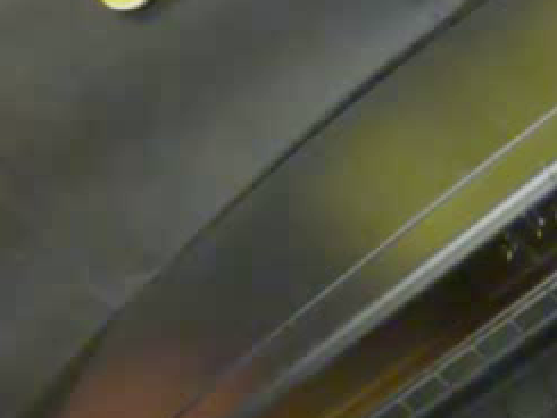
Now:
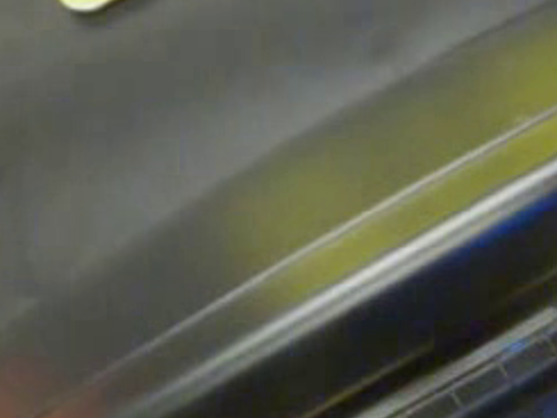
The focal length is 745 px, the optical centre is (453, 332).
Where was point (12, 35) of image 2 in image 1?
[67, 43]
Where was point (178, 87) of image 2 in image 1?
[236, 64]
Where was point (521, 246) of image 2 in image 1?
[450, 295]
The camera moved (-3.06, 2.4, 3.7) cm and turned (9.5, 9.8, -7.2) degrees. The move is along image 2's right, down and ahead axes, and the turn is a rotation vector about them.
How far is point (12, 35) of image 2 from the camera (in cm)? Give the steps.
In image 1: (67, 43)
Lens distortion: too large to triangulate
Estimated depth ≈ 40.3 cm
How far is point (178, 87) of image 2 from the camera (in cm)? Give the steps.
In image 1: (236, 64)
Lens distortion: too large to triangulate
Estimated depth ≈ 43.6 cm
